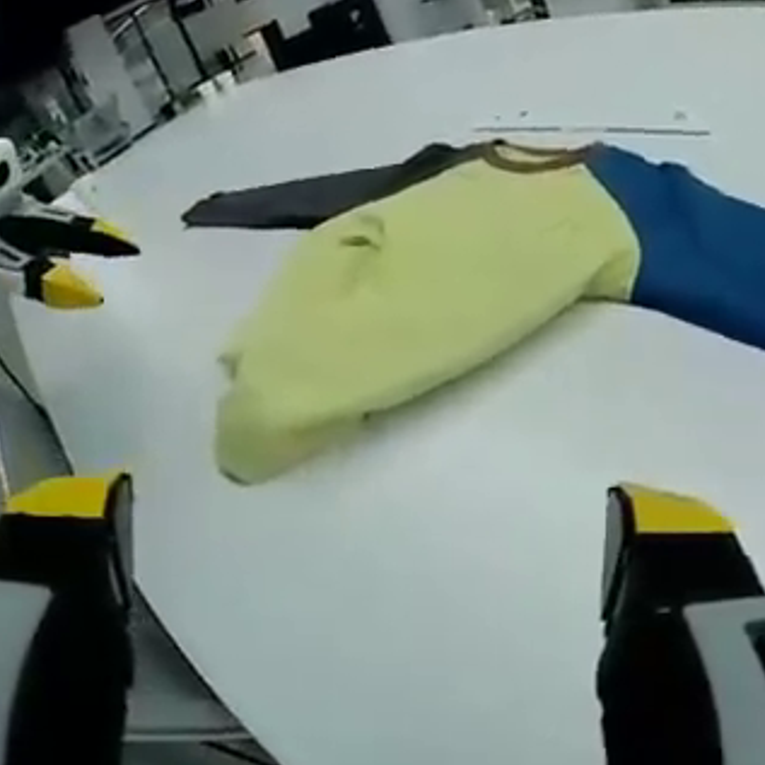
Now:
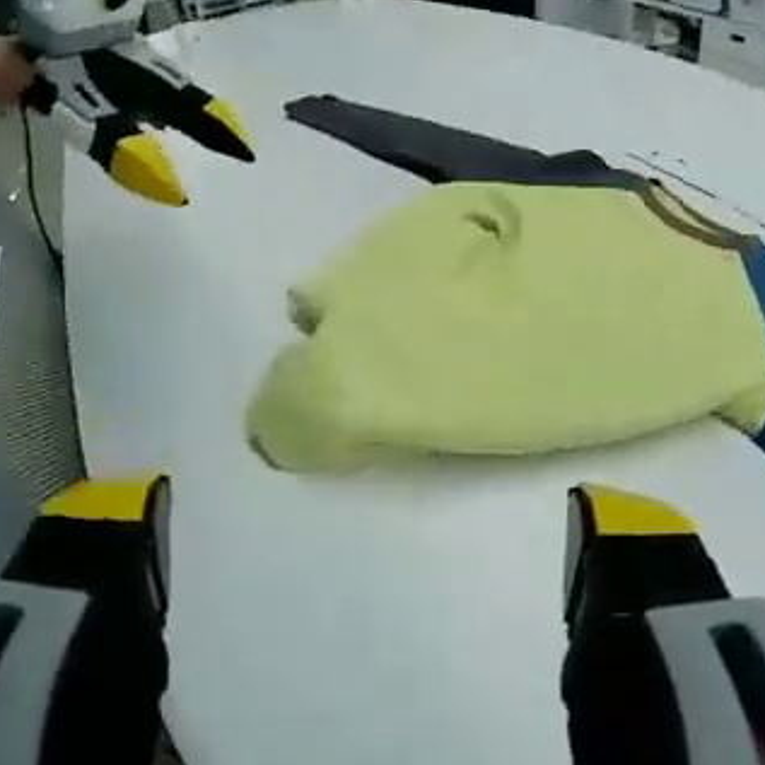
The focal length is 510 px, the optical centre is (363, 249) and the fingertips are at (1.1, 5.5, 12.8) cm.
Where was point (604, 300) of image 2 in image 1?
[466, 255]
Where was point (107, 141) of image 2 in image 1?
[35, 280]
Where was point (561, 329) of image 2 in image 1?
[434, 293]
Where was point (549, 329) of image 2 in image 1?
[425, 297]
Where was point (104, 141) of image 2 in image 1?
[33, 281]
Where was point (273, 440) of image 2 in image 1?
[238, 465]
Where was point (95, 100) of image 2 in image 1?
[15, 255]
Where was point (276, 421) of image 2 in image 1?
[236, 450]
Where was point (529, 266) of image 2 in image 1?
[401, 256]
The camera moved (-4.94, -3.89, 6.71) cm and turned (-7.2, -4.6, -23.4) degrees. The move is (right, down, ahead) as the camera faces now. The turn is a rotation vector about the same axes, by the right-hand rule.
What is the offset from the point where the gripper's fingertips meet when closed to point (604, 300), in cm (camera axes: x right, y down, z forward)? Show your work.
Same point in image 1: (466, 255)
Lens distortion: too large to triangulate
Depth ≈ 30.9 cm
Right of the camera ≈ 15.9 cm
Down from the camera ≈ 3.4 cm
From the fingertips = (right, down, depth) - fingertips = (15.9, 3.4, 30.9) - (1.1, 5.5, 12.8) = (14.8, -2.1, 18.1) cm
Between the fingers? no
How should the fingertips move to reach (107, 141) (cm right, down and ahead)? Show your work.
Same point in image 1: (35, 280)
Lens distortion: too large to triangulate
Depth ≈ 25.3 cm
Right of the camera ≈ -14.3 cm
Down from the camera ≈ -6.0 cm
From the fingertips = (right, down, depth) - fingertips = (-14.3, -6.0, 25.3) - (1.1, 5.5, 12.8) = (-15.4, -11.5, 12.5) cm
Between the fingers? no
